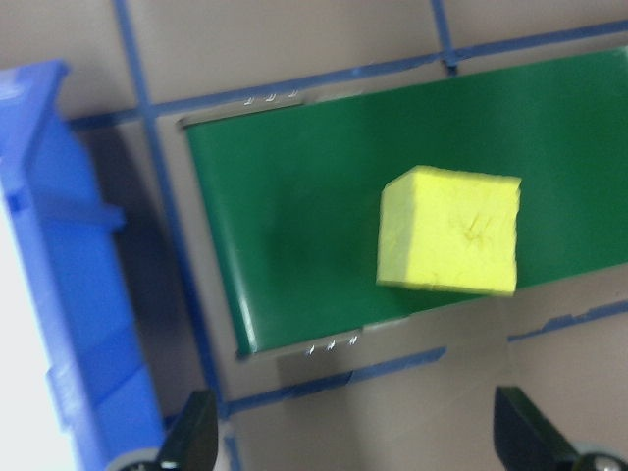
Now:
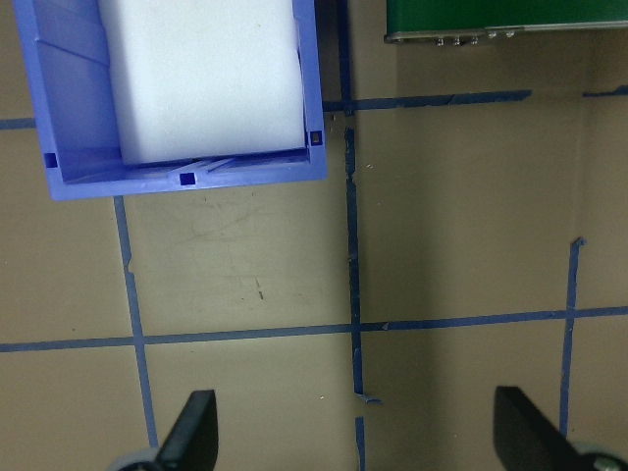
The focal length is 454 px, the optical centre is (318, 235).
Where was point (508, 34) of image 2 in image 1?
[393, 323]
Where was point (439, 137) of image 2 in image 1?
[346, 426]
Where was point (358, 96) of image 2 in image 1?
[232, 397]
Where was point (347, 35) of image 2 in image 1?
[205, 328]
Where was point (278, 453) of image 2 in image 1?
out of view
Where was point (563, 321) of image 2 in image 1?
out of view
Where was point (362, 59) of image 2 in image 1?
[229, 351]
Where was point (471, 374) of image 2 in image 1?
out of view
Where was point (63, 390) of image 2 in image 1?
out of view
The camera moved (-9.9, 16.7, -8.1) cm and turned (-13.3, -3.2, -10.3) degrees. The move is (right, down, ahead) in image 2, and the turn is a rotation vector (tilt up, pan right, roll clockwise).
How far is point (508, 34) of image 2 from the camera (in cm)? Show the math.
In image 1: (393, 323)
Lens distortion: small
Corrected for the turn = (393, 323) rotated by (13.3, 3.2, 10.3) degrees = (410, 231)
Parallax in y = 231 - 34 = 197 px
Pixels from centre = 231 - 235 = -4 px
Depth = (focal length * move down - pixels from centre * move ahead) / parallax = (454 * 16.7 - (-4) * (-8.1)) / 197 = (7581.8 - 32.4) / 197 = 7549.4 / 197 = 38.3 cm
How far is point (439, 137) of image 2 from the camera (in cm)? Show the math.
In image 1: (346, 426)
Lens distortion: small
Corrected for the turn = (346, 426) rotated by (13.3, 3.2, 10.3) degrees = (345, 316)
Parallax in y = 316 - 137 = 179 px
Pixels from centre = 316 - 235 = 81 px
Depth = (focal length * move down - pixels from centre * move ahead) / parallax = (454 * 16.7 - 81 * (-8.1)) / 179 = (7581.8 - (-656.1)) / 179 = 8237.9 / 179 = 46.0 cm
